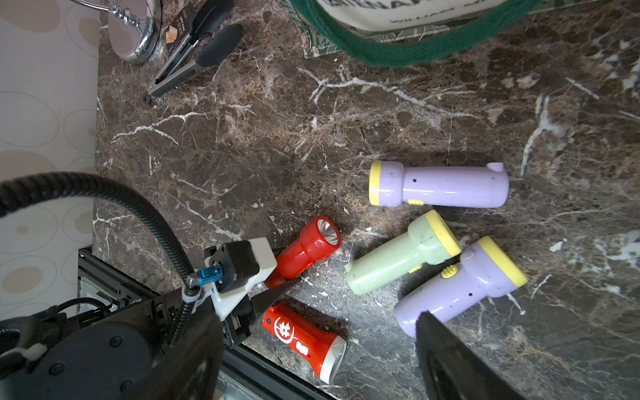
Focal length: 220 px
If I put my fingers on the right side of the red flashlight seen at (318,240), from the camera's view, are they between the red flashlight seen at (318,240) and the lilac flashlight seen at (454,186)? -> Yes.
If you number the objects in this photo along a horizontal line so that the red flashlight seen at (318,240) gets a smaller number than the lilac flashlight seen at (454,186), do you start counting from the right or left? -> Left.
